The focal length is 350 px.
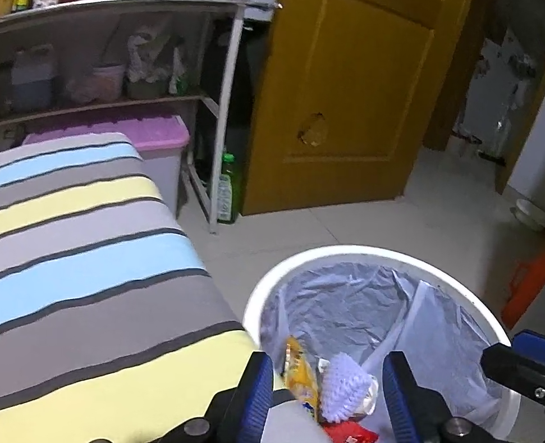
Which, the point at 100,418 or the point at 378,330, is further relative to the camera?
the point at 378,330

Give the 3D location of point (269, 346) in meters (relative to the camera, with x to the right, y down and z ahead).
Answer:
(-0.005, 0.112, 0.300)

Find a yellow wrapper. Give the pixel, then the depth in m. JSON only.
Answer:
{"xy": [301, 375], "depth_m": 0.330}

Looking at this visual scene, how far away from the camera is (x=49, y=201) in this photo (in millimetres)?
269

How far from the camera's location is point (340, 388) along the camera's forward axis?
34.8 cm

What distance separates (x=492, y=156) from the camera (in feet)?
9.528

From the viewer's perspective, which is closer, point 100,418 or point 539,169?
point 100,418

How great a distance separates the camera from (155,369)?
15.7cm

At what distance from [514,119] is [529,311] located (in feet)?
10.904

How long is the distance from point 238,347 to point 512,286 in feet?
3.743

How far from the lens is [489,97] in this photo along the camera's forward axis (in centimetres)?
268.7

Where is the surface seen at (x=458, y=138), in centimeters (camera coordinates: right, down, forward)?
(158.6, -78.4, 266.4)

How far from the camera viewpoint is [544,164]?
1.797 metres

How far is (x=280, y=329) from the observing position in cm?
31.9

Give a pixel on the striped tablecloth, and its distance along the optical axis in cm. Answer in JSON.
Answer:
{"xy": [43, 282], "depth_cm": 19.2}

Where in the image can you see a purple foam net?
[343, 387]

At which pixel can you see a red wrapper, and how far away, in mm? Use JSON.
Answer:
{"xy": [352, 436], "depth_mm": 290}

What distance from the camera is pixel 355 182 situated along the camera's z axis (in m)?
1.405

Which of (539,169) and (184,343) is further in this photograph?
(539,169)

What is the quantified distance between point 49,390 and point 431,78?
1.526 meters

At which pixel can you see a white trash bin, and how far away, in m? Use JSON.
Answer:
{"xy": [362, 257], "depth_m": 0.346}

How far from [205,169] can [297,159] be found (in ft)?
1.114

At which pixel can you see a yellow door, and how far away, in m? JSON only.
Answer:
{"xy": [362, 64], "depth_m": 1.093}
